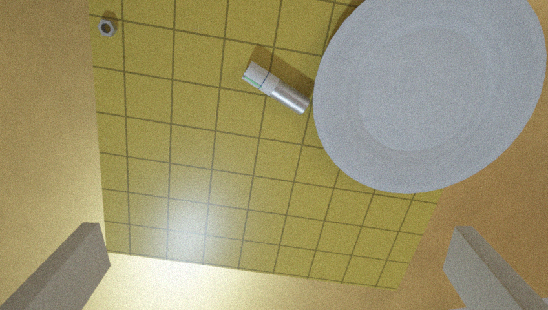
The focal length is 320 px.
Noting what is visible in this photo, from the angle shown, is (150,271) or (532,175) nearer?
(532,175)

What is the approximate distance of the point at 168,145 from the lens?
334 millimetres

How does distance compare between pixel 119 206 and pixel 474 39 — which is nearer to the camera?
pixel 474 39

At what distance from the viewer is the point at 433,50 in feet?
0.940

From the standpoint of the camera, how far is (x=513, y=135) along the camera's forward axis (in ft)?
1.015

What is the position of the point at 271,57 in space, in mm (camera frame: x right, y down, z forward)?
(-3, -90, 295)

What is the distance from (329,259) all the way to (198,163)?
0.202 m

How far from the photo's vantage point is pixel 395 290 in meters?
0.420

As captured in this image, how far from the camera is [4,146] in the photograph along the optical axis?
1.110ft

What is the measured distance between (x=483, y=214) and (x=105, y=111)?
0.428m

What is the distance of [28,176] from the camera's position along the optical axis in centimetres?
35.4

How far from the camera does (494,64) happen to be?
289mm

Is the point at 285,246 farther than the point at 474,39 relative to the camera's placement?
Yes

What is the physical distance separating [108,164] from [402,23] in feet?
1.054

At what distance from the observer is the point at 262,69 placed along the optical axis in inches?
11.30

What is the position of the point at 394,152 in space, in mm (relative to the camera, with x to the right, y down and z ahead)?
(124, -2, 329)

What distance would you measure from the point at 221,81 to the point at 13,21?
19.0 centimetres
